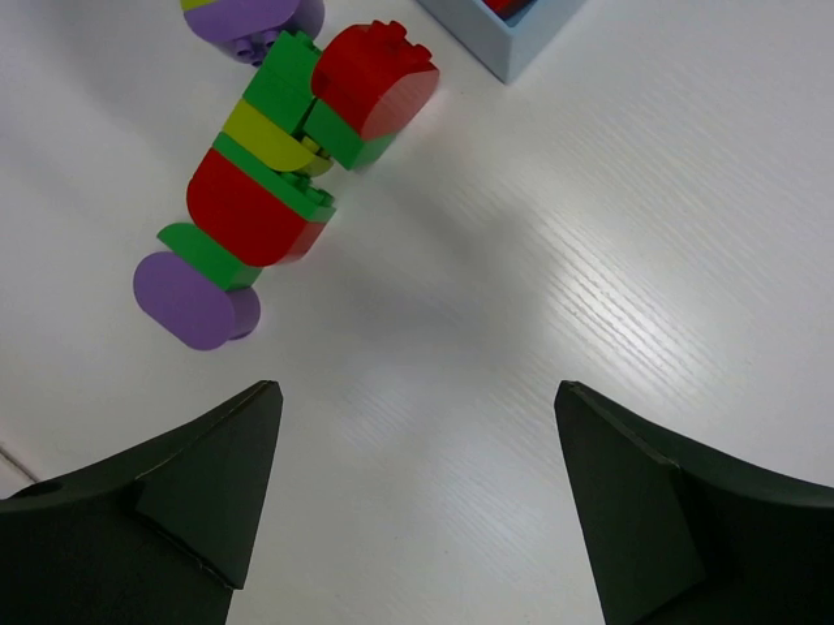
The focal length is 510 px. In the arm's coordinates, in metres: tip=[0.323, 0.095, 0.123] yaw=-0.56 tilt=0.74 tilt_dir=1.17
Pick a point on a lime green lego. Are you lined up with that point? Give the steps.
Lime green lego: at (186, 240)
Spot straight below the gripper: (455, 327)
Gap right in the picture ≈ -0.139 m
Gap up in the picture ≈ 0.049 m
Picture right, in the arm's axes = (cos(yaw), sin(yaw)) = (cos(-0.56), sin(-0.56)) = (0.847, -0.531)
Picture up, in the arm's axes = (-sin(yaw), cos(yaw)) = (0.531, 0.847)
Move = gap right × picture right + gap up × picture up = -0.139 × (0.847, -0.531) + 0.049 × (0.531, 0.847) = (-0.092, 0.115) m
New position = tip + move = (0.323, 0.095) + (-0.092, 0.115) = (0.231, 0.210) m
Length of the move = √((-0.092)² + 0.115²) = 0.147 m
Lined up (within 0.02 m)? 0.147 ≥ 0.02, so no
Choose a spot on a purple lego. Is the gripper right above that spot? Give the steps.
Purple lego: at (203, 315)
Spot straight below the gripper: (455, 327)
Gap right in the picture ≈ -0.132 m
Gap up in the picture ≈ 0.009 m
Picture right, in the arm's axes = (cos(yaw), sin(yaw)) = (cos(-0.56), sin(-0.56)) = (0.847, -0.531)
Picture up, in the arm's axes = (-sin(yaw), cos(yaw)) = (0.531, 0.847)
Move = gap right × picture right + gap up × picture up = -0.132 × (0.847, -0.531) + 0.009 × (0.531, 0.847) = (-0.107, 0.078) m
New position = tip + move = (0.323, 0.095) + (-0.107, 0.078) = (0.216, 0.173) m
Length of the move = √((-0.107)² + 0.078²) = 0.132 m
Lined up (within 0.02 m)? 0.132 ≥ 0.02, so no
